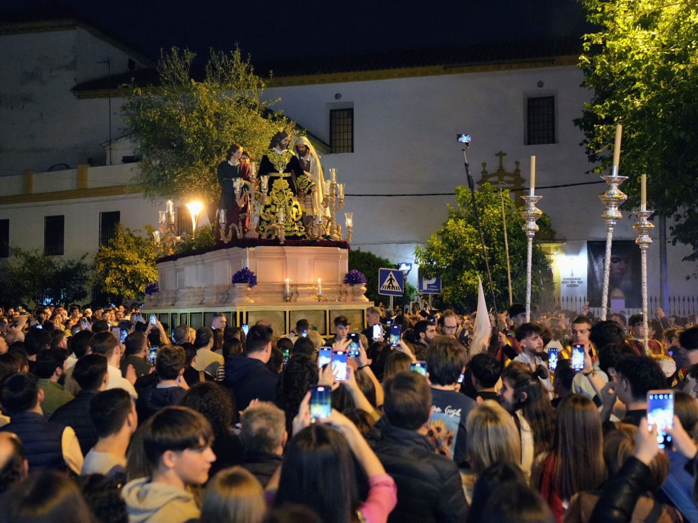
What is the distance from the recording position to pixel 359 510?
12.5ft

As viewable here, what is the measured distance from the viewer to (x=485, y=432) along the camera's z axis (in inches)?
173

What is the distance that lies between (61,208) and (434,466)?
41594 millimetres

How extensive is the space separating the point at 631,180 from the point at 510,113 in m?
18.5

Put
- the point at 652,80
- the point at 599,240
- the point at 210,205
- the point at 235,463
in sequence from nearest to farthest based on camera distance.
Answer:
the point at 235,463 → the point at 652,80 → the point at 210,205 → the point at 599,240

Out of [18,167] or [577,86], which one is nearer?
[577,86]

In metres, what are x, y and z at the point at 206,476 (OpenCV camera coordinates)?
(-0.66, 1.00, 4.11)

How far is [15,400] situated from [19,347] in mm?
3845

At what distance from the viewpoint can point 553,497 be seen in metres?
4.52

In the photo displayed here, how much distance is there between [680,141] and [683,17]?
2.42m

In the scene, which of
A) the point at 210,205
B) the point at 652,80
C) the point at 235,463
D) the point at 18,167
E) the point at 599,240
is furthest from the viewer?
the point at 18,167

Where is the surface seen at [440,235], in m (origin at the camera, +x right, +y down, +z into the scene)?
(3.33, -0.95, 32.60)

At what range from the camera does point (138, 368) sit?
8364 mm

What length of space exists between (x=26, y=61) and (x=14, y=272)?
11.9 m

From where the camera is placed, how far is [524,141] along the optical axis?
38450 mm

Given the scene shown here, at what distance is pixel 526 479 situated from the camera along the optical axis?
457cm

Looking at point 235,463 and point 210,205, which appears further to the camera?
point 210,205

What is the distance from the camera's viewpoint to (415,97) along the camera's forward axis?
3940cm

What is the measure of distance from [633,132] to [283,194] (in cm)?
785

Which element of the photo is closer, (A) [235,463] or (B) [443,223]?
(A) [235,463]

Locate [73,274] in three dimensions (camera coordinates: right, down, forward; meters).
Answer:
(-12.94, 0.60, 41.75)

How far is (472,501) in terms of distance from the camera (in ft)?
11.6

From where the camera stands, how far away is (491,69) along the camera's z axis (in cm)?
3840
